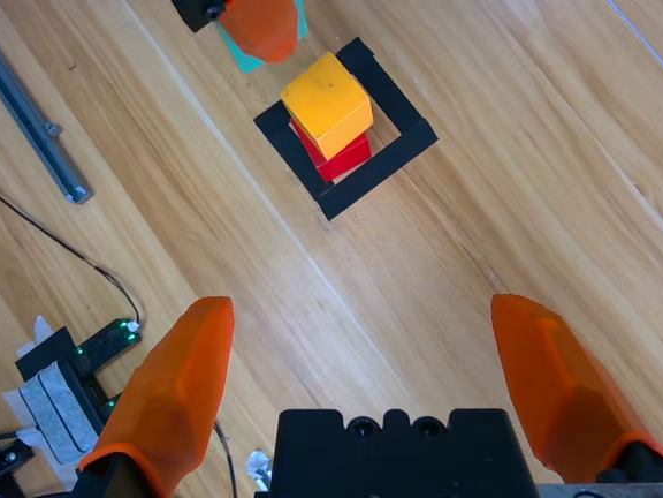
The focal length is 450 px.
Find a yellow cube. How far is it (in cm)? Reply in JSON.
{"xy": [326, 100], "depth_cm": 26.5}
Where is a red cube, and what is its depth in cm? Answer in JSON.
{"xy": [357, 152], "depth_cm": 32.1}
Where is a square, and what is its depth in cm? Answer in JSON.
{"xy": [334, 198], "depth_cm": 34.4}
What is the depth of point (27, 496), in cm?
37.2
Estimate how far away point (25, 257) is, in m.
0.376
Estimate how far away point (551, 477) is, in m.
0.313
